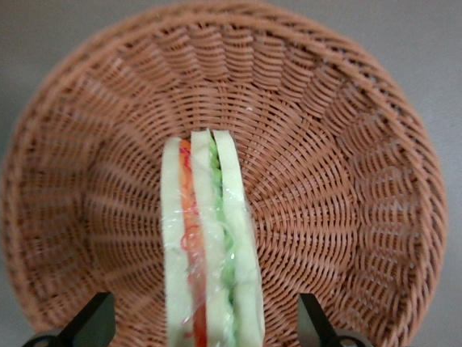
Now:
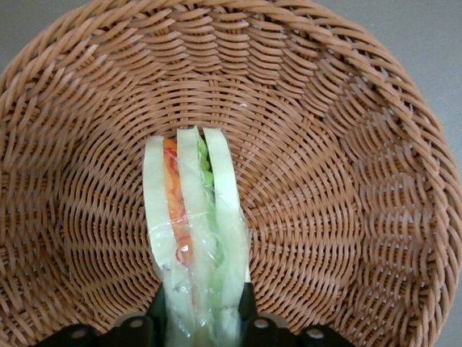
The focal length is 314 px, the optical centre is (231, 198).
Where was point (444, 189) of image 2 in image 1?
[427, 180]
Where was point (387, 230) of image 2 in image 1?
[380, 218]
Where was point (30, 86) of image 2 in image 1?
[64, 96]
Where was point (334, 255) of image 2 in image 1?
[333, 242]
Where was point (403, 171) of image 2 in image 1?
[391, 165]
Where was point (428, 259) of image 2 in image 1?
[415, 242]
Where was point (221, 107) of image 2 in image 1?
[229, 110]
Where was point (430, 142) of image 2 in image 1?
[414, 139]
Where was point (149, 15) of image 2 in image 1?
[166, 33]
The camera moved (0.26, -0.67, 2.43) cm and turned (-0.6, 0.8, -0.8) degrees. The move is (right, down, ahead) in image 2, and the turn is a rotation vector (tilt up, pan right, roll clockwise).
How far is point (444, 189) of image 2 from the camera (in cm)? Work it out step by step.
In image 1: (427, 180)
Lens distortion: small
With the camera's turn undone = (427, 180) rotated by (0.6, -0.8, 0.8) degrees = (421, 180)
Parallax in x = 421 − 444 = -23 px
Pixels from centre = 421 − 231 = 190 px
Depth = (focal length × move right − pixels from centre × move ahead) ÷ parallax = (314 × 0.26 − 190 × 2.43) ÷ (-23) = (81.64 − 461.7) ÷ (-23) = -380.06 ÷ (-23) = 16.5 cm
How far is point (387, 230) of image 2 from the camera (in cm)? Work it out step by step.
In image 1: (380, 218)
Lens distortion: small
With the camera's turn undone = (380, 218) rotated by (0.6, -0.8, 0.8) degrees = (374, 217)
Parallax in x = 374 − 387 = -13 px
Pixels from centre = 374 − 231 = 143 px
Depth = (focal length × move right − pixels from centre × move ahead) ÷ parallax = (314 × 0.26 − 143 × 2.43) ÷ (-13) = (81.64 − 347.49) ÷ (-13) = -265.85 ÷ (-13) = 20.5 cm
